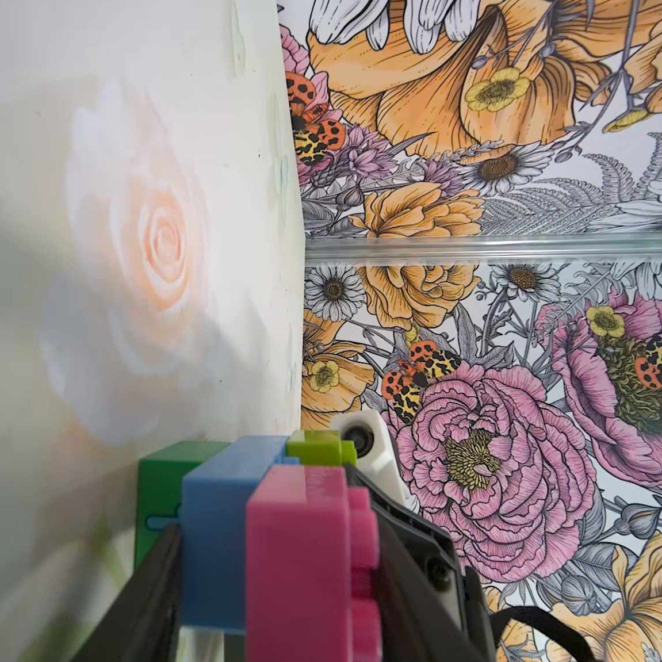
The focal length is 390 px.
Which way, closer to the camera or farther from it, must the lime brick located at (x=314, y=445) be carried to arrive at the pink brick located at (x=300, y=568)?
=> closer
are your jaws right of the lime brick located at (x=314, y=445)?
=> nope
